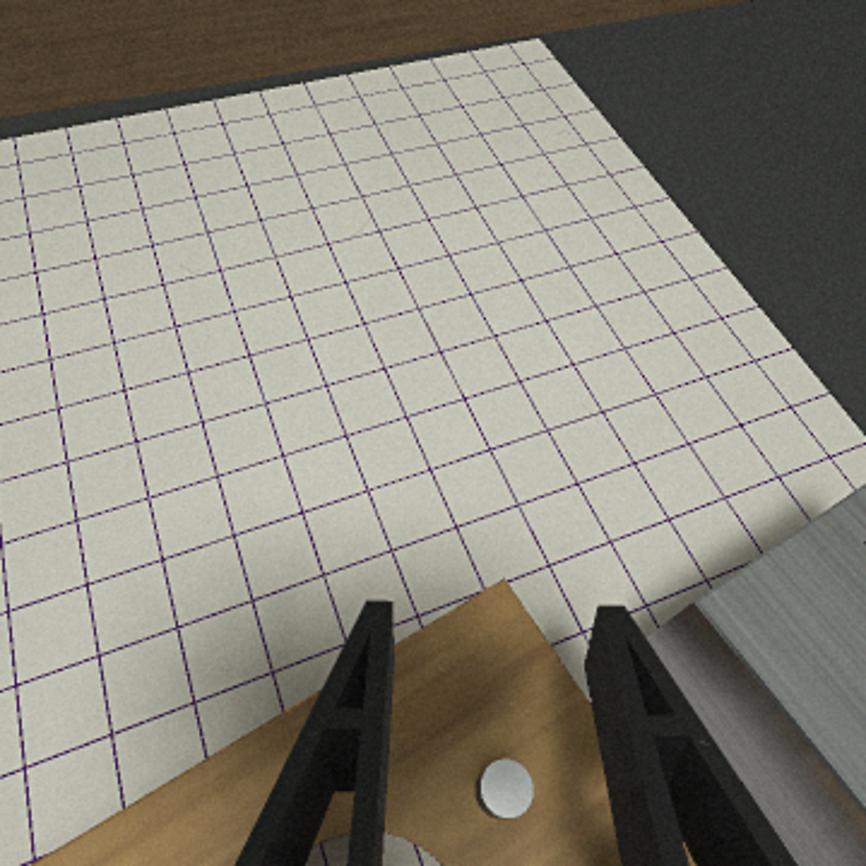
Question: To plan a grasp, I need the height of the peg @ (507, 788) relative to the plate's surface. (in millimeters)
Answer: 9

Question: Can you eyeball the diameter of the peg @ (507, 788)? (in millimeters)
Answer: 8

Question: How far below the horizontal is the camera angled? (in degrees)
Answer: 59

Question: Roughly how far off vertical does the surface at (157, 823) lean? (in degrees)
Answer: 90

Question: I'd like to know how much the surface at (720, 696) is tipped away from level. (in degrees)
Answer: 90

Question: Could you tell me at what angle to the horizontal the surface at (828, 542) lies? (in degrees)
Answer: 0

